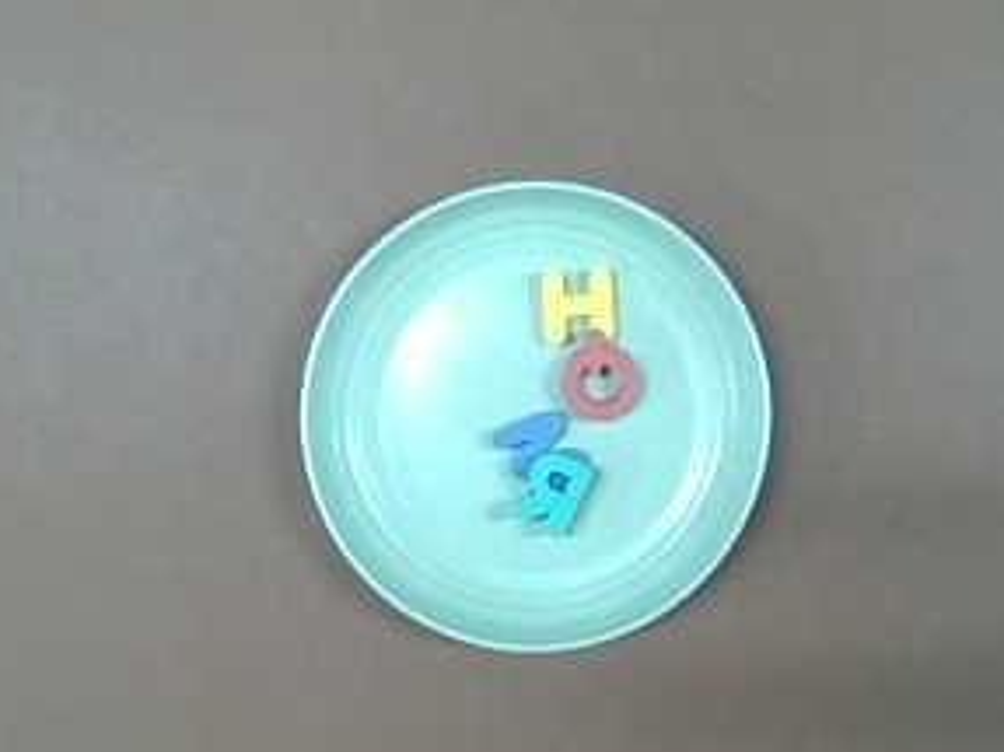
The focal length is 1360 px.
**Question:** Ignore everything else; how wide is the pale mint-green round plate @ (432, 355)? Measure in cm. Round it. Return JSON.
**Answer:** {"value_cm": 20}

